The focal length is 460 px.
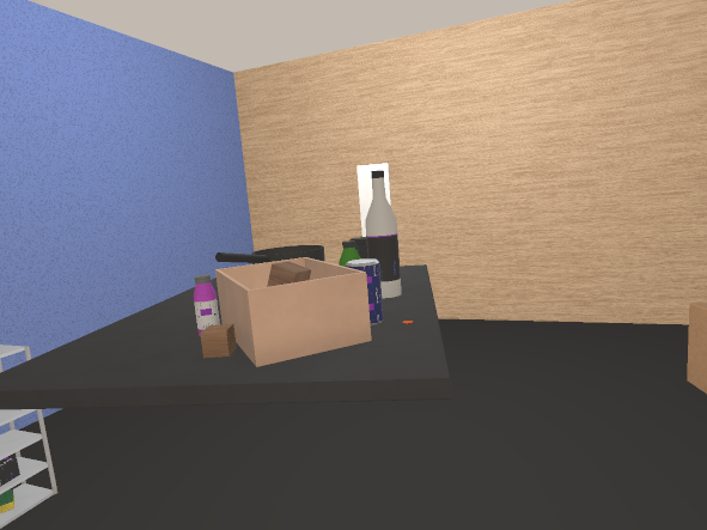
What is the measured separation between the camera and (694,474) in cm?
181.4

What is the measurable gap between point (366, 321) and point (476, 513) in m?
1.295

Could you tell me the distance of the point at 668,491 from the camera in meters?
1.731

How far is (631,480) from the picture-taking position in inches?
71.26

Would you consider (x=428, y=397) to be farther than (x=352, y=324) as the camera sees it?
No

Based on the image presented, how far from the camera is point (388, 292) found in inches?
43.69

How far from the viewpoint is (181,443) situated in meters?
2.392

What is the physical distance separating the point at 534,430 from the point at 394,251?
1.605 metres

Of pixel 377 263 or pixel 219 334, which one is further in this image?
pixel 377 263

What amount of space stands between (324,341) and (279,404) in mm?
2149

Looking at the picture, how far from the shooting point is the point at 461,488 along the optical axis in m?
1.845

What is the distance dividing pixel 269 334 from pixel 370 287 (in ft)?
0.764

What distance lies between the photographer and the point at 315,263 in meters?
0.980

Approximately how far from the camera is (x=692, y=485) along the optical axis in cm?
175.3

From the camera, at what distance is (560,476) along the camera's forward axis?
73.54 inches

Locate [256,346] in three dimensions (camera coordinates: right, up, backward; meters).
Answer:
(-0.148, -0.125, -0.710)

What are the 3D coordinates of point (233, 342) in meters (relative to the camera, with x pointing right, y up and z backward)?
(-0.208, -0.136, -0.805)

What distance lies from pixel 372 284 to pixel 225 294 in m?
0.282

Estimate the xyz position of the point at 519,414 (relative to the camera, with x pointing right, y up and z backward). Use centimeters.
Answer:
(86.2, -77.8, -239.9)

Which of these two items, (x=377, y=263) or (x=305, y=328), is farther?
(x=377, y=263)

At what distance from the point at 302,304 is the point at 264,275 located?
0.965ft
